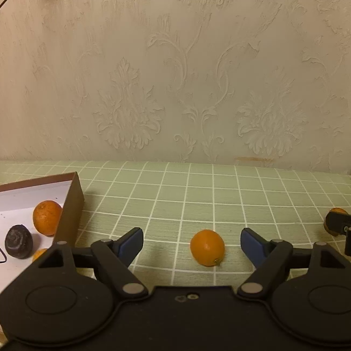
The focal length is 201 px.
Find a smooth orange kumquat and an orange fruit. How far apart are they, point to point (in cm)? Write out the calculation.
Smooth orange kumquat: at (208, 247), depth ≈ 16.9 cm
Orange fruit: at (46, 217), depth ≈ 17.7 cm
Difference across the image ≈ 17.7 cm
Depth difference = 17.7 − 16.9 = 0.8 cm
Total distance = √(difference across the image² + depth difference²) = √(17.7² + 0.8²) = 17.7 cm
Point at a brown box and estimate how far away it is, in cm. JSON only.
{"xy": [73, 205], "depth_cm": 20.2}
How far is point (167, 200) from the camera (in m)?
0.264
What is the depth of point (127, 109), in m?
0.332
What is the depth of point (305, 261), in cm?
8.2
